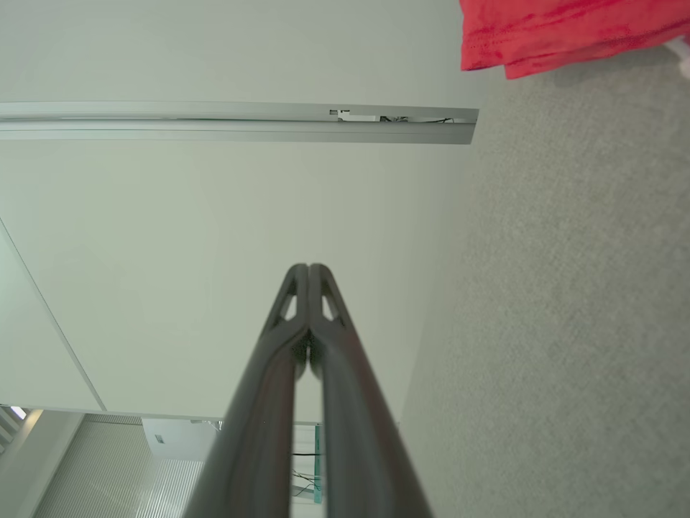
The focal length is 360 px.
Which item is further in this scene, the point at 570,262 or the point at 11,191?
the point at 11,191

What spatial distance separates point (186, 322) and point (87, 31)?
0.677 meters

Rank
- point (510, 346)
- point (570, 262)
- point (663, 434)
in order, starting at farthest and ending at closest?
point (510, 346), point (570, 262), point (663, 434)

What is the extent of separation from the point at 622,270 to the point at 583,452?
0.097m

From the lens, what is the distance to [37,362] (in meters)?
1.012

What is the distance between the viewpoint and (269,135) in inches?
25.39

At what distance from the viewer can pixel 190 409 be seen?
1.151 m

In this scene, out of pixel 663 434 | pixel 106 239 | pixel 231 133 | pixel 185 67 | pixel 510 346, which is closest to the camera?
pixel 663 434

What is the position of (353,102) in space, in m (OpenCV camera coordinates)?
(0.013, -0.274, 0.615)

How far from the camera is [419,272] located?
839 millimetres

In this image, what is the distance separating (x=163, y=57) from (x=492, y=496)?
2.376ft

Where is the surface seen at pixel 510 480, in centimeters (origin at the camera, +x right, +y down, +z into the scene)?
(11.6, 15.5, 25.3)

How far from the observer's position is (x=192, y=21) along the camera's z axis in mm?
529

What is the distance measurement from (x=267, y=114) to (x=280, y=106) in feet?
0.095

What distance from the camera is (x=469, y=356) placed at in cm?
32.8

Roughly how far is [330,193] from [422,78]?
0.859ft

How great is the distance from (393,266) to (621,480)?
26.19 inches

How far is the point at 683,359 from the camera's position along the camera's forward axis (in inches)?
5.52

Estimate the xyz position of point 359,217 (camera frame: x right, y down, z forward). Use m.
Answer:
(0.029, -0.088, 0.749)

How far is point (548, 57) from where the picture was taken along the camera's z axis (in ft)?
0.567

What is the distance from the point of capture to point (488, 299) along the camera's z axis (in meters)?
0.298

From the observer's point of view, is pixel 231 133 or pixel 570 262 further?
pixel 231 133
